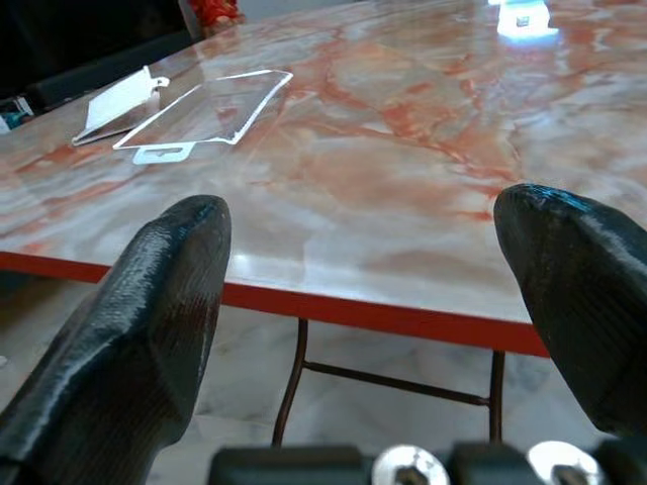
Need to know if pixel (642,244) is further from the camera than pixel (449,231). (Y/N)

N

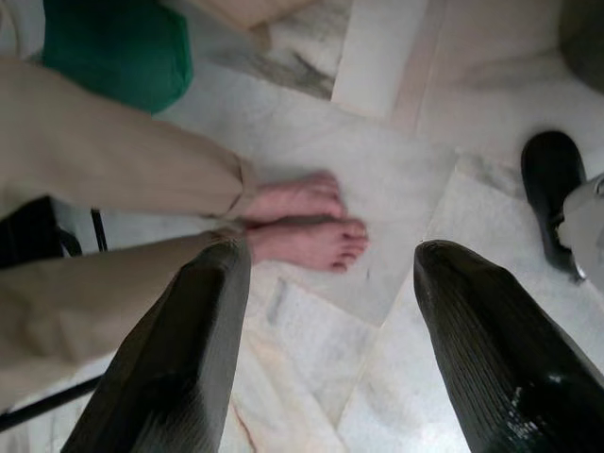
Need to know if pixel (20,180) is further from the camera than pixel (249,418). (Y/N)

N

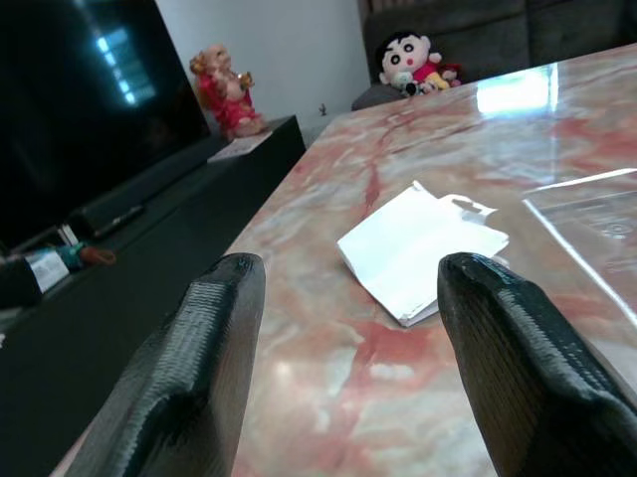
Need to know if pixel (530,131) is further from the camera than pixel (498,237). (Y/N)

Y

